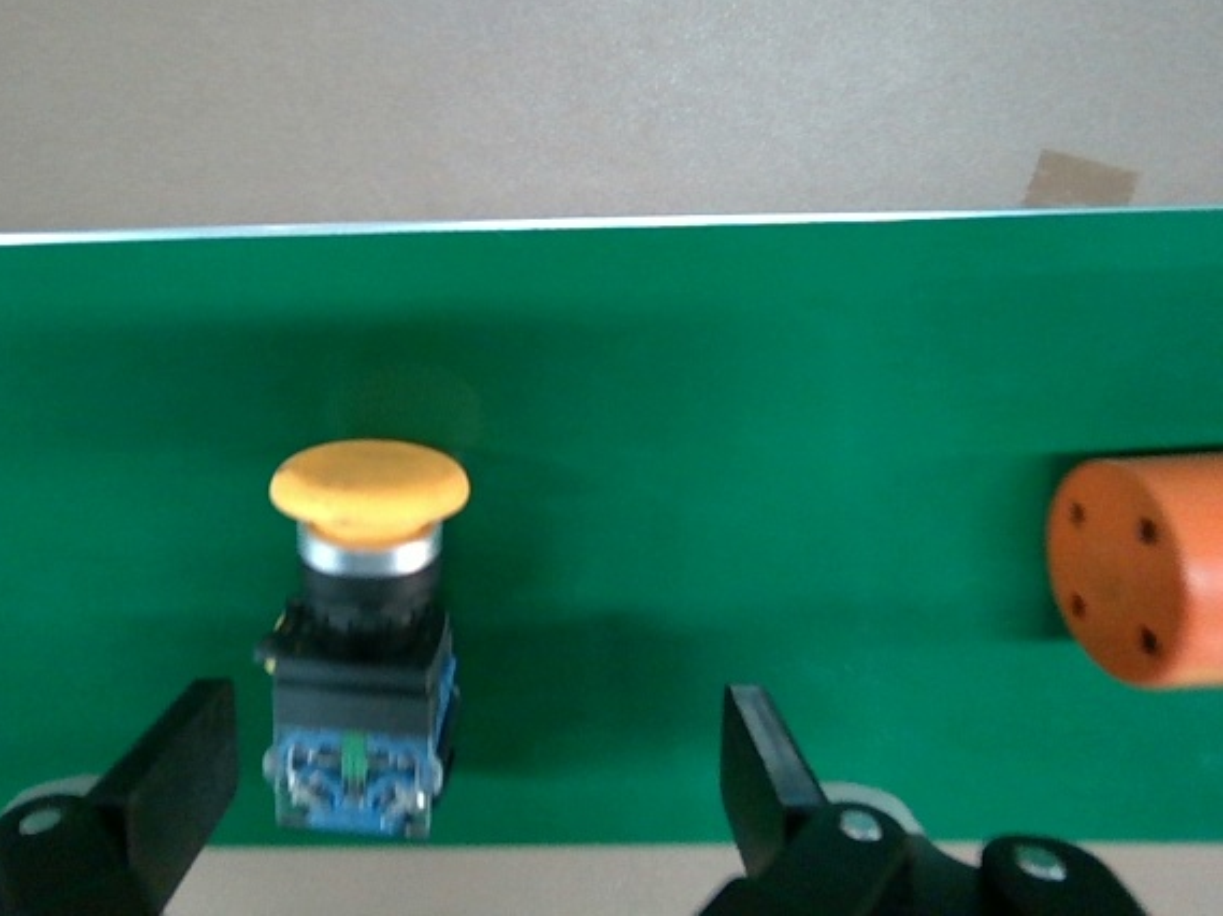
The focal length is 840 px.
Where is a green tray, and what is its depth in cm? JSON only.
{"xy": [766, 454], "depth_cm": 17.8}
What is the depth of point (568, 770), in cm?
19.6
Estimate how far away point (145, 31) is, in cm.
22.7
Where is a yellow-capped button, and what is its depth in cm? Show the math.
Pixel: (370, 495)
Opposite edges: (271, 494), (467, 494)
Apparent size = 467 − 271 = 196 px
Real size ≈ 3.9 cm
Distance from the camera = focal length × real size / apparent size = 840 × 3.9 / 196 = 16.7 cm
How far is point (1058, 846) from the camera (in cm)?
9.7
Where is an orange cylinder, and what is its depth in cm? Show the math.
Pixel: (1133, 527)
Opposite edges: (1134, 459), (1134, 682)
Apparent size = 682 − 459 = 223 px
Real size ≈ 4.4 cm
Distance from the camera = focal length × real size / apparent size = 840 × 4.4 / 223 = 16.6 cm
